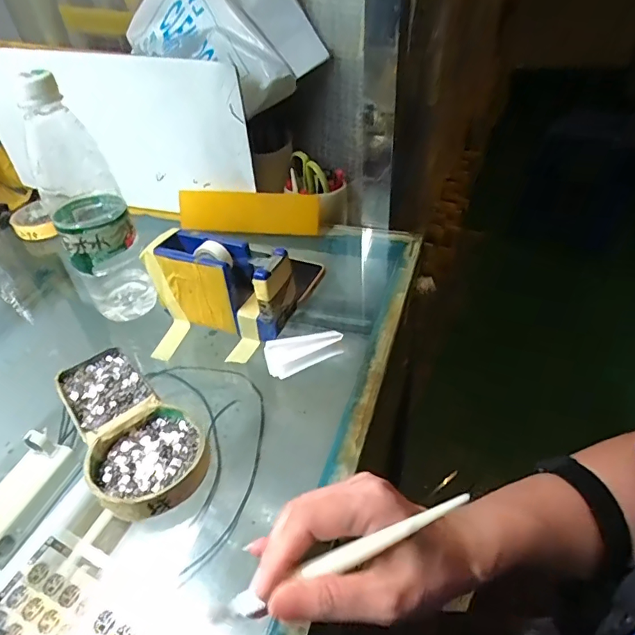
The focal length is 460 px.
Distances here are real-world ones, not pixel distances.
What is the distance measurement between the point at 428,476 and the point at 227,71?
1.066 meters

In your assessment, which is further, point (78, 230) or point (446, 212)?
point (446, 212)

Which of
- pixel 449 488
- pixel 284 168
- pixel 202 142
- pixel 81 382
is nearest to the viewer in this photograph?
pixel 81 382

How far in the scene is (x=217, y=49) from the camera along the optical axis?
53.9 centimetres

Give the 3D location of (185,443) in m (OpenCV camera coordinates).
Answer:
(-0.100, 0.095, 0.345)

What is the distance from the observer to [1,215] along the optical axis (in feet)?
2.279

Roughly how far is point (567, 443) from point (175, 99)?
1.213 meters

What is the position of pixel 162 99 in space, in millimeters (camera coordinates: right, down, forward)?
(-188, -265, 558)

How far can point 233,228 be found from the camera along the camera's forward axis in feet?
1.979

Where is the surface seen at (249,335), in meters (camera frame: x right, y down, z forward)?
(-0.065, 0.018, 0.441)

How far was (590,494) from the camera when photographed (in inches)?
12.95

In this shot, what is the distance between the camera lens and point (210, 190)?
2.010 feet

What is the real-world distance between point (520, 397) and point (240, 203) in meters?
1.087

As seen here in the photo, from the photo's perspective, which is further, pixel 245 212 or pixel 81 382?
pixel 245 212

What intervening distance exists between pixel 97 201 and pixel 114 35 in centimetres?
41.9

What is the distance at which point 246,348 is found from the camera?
43.4cm

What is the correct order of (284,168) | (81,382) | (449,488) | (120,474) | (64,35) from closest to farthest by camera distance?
(120,474)
(81,382)
(284,168)
(64,35)
(449,488)

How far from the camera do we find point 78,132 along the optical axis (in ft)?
1.275

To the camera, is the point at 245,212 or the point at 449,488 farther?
the point at 449,488

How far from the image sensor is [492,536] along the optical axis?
11.00 inches

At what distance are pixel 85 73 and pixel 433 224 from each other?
852 mm

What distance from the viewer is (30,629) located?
0.259 metres

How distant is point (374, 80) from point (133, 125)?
12.34 inches
